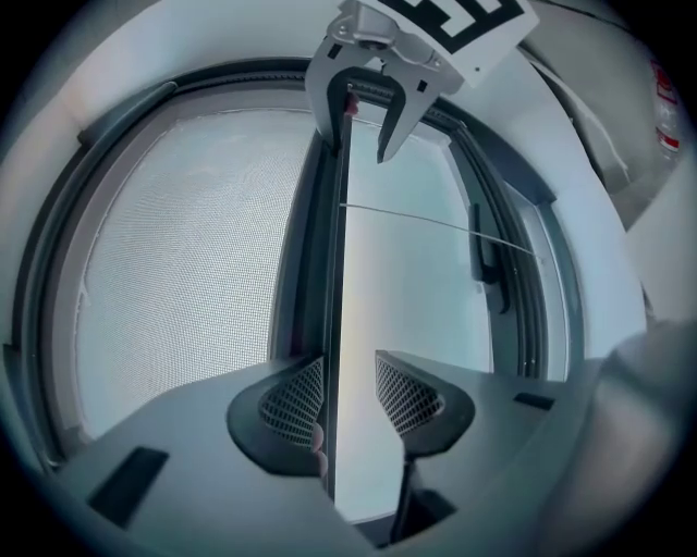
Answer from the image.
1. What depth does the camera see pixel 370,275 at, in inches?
The depth is 7.7 in.
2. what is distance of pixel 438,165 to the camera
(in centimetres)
31.2 cm or so.
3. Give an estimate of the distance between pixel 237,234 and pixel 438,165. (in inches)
Just about 16.7 in.
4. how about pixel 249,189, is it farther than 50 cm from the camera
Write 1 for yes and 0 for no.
0
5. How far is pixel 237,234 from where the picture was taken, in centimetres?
About 17.5 cm.
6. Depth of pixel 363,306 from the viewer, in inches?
Around 7.2 in.
